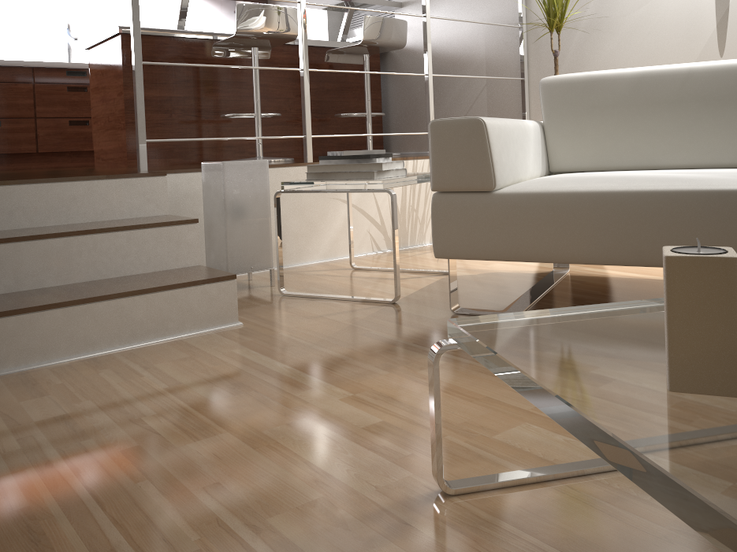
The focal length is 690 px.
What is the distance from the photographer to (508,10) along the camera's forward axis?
3.91 m

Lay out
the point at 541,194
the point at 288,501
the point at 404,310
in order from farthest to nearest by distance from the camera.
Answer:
the point at 404,310 > the point at 541,194 > the point at 288,501

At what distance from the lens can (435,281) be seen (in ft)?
8.51

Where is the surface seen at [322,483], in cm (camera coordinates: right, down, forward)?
(-7, 31, 111)

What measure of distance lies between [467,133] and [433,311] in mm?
584

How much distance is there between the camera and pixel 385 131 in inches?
196

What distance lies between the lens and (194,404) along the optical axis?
1.46 meters

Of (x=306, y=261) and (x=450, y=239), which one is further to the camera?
(x=306, y=261)

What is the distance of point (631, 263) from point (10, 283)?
1.64 meters

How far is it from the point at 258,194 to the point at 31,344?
1019 millimetres

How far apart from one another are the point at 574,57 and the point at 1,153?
3.99 meters

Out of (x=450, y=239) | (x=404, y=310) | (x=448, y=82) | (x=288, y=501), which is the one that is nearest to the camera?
(x=288, y=501)

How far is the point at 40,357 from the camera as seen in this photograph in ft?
5.74

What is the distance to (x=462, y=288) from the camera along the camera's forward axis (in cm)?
245

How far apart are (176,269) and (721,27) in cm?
259

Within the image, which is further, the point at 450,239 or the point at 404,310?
the point at 404,310

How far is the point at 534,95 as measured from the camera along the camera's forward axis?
152 inches

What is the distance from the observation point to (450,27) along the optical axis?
429 cm

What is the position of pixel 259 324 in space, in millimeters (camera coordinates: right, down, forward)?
(-319, 140, 2071)

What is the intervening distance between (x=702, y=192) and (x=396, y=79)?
11.3ft

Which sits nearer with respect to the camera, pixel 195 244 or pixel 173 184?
pixel 195 244

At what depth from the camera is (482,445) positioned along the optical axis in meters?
1.21

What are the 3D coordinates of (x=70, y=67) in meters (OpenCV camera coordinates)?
(-2.27, -1.57, 5.05)
